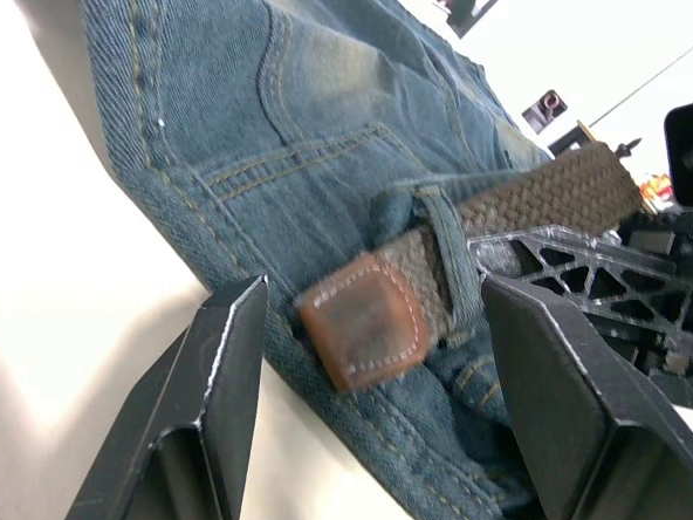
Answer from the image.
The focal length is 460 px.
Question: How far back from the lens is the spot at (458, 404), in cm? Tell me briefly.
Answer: The spot at (458, 404) sits 13.5cm from the camera.

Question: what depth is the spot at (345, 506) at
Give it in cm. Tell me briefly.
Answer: The spot at (345, 506) appears at a camera distance of 10.3cm.

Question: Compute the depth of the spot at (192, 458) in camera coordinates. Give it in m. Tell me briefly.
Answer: Along the camera's viewing axis, the spot at (192, 458) is 0.061m out.

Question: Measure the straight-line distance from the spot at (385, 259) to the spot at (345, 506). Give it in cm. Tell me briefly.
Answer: Going straight from the spot at (385, 259) to the spot at (345, 506) covers 6.0cm.

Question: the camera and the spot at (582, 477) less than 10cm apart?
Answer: yes

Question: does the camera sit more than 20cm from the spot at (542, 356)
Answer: no

